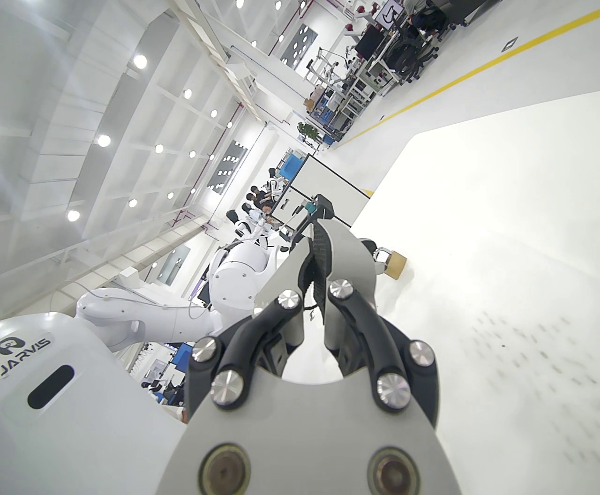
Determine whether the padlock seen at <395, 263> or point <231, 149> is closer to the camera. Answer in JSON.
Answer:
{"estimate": "padlock seen at <395, 263>"}
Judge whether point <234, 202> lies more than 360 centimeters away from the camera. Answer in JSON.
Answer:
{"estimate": true}
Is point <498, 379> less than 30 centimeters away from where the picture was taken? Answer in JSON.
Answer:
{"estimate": true}
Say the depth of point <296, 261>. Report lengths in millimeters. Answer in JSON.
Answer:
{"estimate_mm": 111}
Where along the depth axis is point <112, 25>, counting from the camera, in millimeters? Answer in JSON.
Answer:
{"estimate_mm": 2425}
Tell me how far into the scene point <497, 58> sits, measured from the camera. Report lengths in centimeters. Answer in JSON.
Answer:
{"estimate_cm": 172.7}
